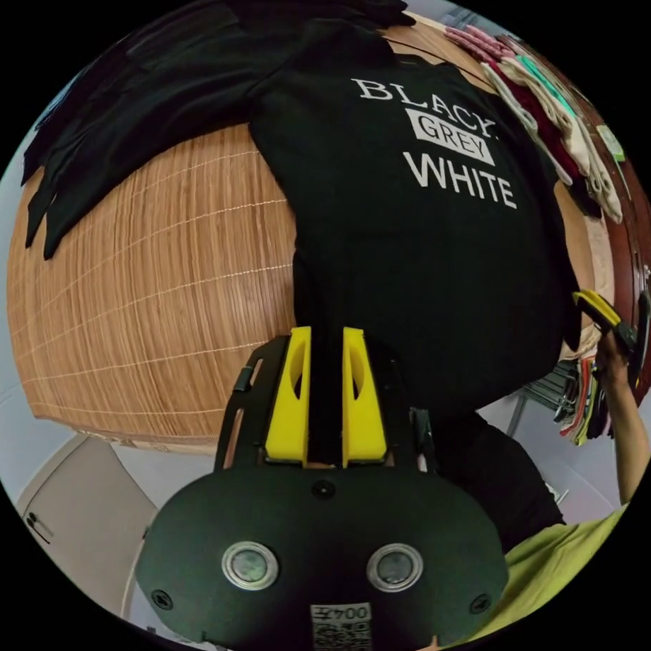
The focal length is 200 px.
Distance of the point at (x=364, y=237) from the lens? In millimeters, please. around 183 millimeters
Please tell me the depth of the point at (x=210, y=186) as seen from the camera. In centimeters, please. around 16.2 centimeters
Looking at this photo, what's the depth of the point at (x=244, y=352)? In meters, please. around 0.194 meters
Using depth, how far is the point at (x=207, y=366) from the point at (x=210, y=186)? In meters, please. around 0.194 meters
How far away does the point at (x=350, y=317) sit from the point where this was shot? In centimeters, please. around 20.0 centimeters
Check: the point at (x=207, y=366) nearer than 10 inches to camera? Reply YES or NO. YES
